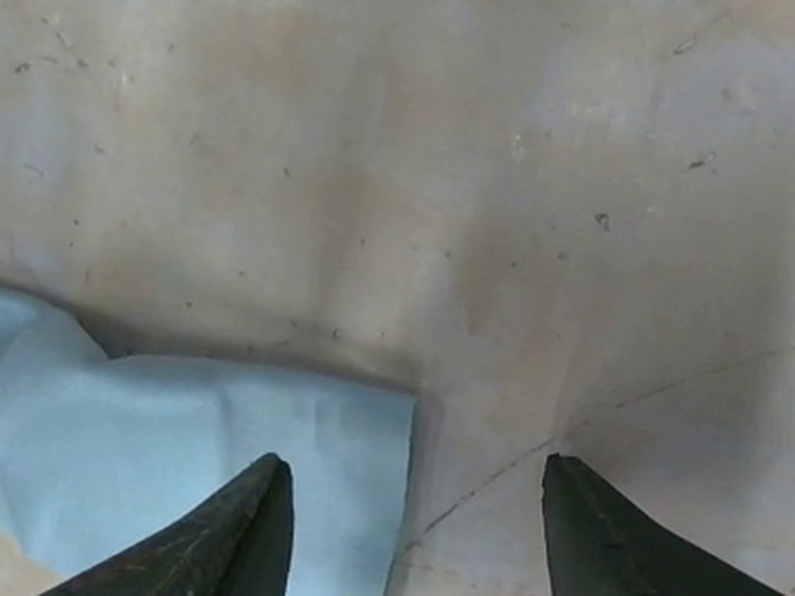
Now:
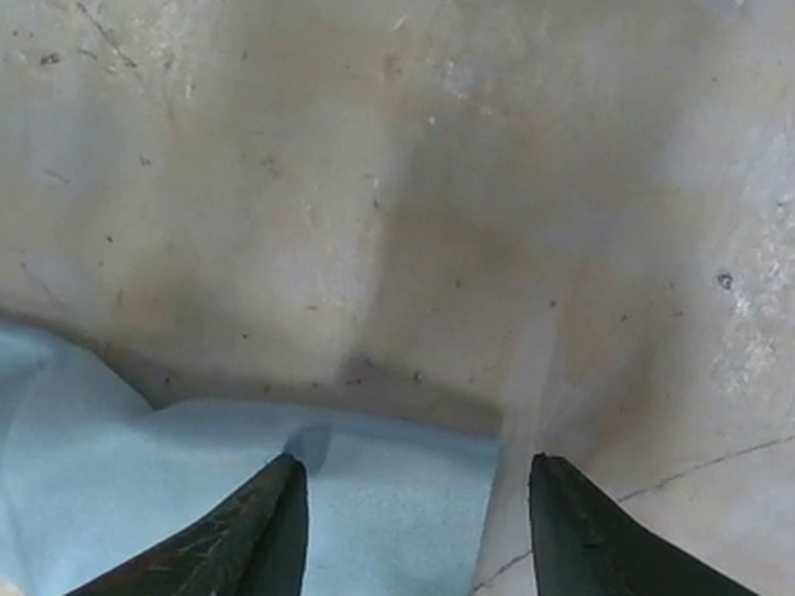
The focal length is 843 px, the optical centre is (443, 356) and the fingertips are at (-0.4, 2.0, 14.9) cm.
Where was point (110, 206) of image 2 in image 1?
[75, 192]
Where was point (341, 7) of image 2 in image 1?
out of view
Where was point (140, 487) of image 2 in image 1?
[104, 436]
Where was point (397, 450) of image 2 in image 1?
[324, 405]
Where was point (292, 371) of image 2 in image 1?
[230, 333]
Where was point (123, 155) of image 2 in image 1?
[82, 145]
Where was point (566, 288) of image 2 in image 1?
[458, 238]
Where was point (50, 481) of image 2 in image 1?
[28, 428]
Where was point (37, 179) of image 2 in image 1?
[18, 172]
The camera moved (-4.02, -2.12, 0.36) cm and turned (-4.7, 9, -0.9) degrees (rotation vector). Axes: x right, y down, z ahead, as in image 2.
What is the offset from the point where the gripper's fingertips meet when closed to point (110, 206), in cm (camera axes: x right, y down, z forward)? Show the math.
In image 1: (75, 192)
Lens distortion: small
Corrected for the turn = (75, 192) rotated by (4.7, -9, 0.9) degrees = (-102, 93)
Shift in x = -102 - 110 = -212 px
Pixels from centre = -102 - 443 = -545 px
Depth = (focal length * move right - pixels from centre * move ahead) / shift = (843 * (-4.02) - (-545) * 0.36) / (-212) = (-3388.86 - (-196.2)) / (-212) = -3192.66 / (-212) = 15.1 cm
Right of the camera = (x - centre x) * depth / focal length = (110 - 443) * 15.1 / 843 = -6.0 cm
Down from the camera = (y - centre y) * depth / focal length = (206 - 356) * 15.1 / 843 = -2.7 cm
From the fingertips = (right, down, depth) - fingertips = (-6.0, -2.7, 15.1) - (-0.4, 2.0, 14.9) = (-5.6, -4.7, 0.2) cm
Between the fingers? no
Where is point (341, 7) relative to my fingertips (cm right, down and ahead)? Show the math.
In image 1: out of view, so can't triangulate
Depth: about 13.0 cm
Right of the camera = (x - centre x) * depth / focal length = (341 - 443) * 13.0 / 843 = -1.6 cm
Down from the camera = (y - centre y) * depth / focal length = (7 - 356) * 13.0 / 843 = -5.4 cm
From the fingertips = (right, down, depth) - fingertips = (-1.6, -5.4, 13.0) - (-0.4, 2.0, 14.9) = (-1.2, -7.4, -1.9) cm
Between the fingers? no
